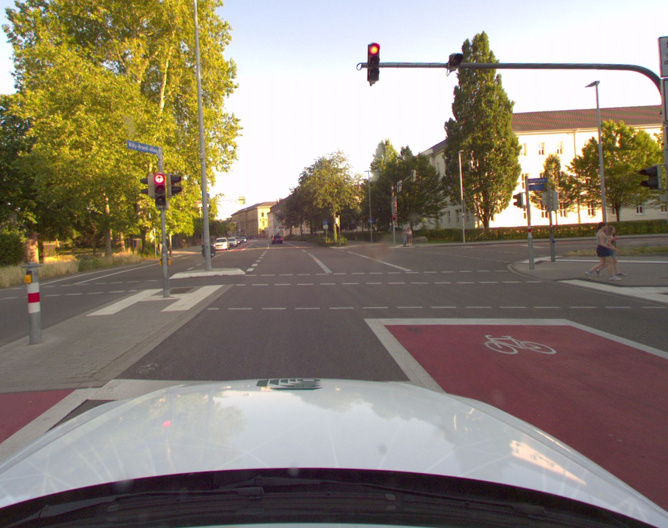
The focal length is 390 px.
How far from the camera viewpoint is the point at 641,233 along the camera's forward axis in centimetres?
3966

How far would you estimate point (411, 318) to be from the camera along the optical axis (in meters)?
7.19

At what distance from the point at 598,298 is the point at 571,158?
5361cm

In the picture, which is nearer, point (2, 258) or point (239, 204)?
point (2, 258)

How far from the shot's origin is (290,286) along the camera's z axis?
11538mm

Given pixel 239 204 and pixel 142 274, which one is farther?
pixel 239 204

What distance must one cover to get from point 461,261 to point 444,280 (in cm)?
765

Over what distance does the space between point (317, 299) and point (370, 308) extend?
1592 millimetres

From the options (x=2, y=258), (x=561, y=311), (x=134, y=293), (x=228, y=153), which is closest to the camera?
(x=561, y=311)

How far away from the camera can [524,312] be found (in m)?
7.92

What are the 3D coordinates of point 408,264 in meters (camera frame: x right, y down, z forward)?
(3.36, -0.04, 19.20)

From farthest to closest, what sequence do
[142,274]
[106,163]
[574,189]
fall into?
[574,189] → [106,163] → [142,274]

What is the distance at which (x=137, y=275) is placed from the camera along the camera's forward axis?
1707 cm

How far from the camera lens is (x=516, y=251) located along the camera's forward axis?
25.6 m

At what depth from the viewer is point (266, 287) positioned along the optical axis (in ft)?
36.6

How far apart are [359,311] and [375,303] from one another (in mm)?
1101

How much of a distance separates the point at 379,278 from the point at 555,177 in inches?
1535

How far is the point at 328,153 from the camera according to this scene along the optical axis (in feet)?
142

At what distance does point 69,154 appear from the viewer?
73.2 ft

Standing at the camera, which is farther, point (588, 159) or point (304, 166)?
point (304, 166)

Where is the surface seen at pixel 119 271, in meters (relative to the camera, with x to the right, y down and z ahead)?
(-11.83, 0.42, 20.13)

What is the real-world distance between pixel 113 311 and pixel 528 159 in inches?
2247

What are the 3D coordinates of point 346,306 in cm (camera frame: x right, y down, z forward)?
(20, 86, 831)
